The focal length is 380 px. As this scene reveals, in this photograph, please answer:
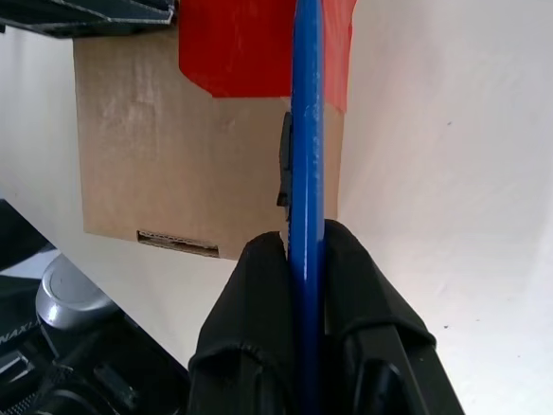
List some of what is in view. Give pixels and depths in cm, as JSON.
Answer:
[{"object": "cutter", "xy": [307, 142], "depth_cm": 7.3}, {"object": "tape", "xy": [233, 38], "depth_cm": 11.0}]

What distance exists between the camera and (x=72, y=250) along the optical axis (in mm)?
246

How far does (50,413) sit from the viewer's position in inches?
9.86

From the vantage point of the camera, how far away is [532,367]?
0.170 metres

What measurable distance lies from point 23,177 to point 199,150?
0.214 meters

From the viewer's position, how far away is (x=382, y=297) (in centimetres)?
6.2

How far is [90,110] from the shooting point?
4.90 inches

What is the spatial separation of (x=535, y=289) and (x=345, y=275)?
5.76 inches

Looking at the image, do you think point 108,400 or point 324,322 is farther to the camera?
point 108,400

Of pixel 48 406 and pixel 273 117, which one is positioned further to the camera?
pixel 48 406

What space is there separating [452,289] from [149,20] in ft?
0.551

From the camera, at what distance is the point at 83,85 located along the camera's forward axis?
0.124 m

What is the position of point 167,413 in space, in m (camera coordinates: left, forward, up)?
(0.087, 0.292, -0.163)

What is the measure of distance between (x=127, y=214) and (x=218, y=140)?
0.134ft

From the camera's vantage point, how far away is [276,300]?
6.3 cm

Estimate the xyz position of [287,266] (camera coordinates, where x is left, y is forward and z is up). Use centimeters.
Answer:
(-0.2, 7.3, -1.1)

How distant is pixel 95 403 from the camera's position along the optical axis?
26.6cm

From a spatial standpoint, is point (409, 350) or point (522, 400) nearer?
point (409, 350)
